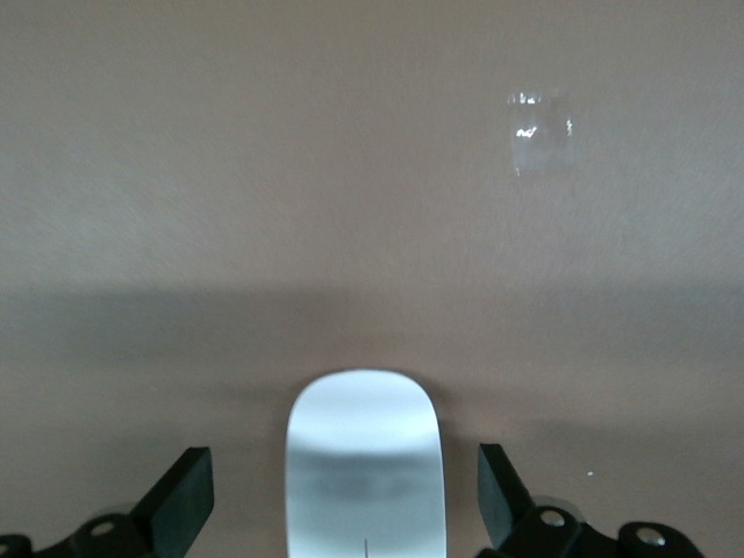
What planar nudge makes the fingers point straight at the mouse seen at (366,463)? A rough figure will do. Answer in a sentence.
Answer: Move 1 cm to the right and 1 cm down.
